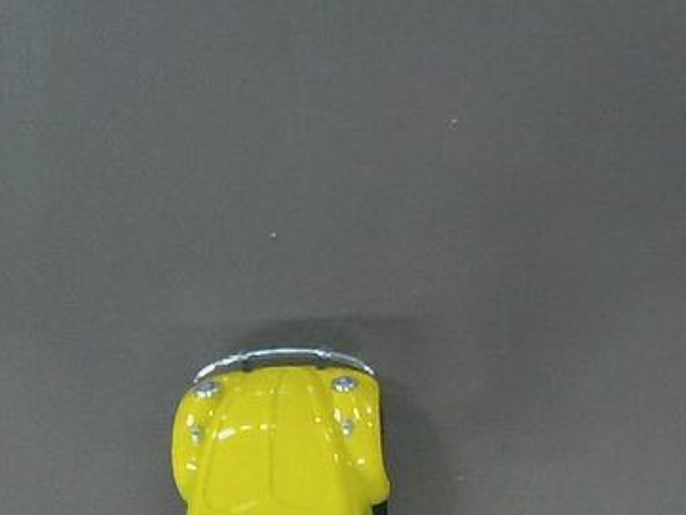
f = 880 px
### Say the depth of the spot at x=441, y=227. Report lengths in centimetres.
22.0 centimetres

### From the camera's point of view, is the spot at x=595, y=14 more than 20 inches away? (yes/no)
No

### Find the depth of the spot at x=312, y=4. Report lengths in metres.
0.232 metres

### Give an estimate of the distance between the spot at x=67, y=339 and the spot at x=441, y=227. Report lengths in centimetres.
9.9 centimetres

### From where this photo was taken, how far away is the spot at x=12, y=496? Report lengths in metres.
0.229 metres

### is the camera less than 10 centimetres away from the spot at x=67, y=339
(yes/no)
No

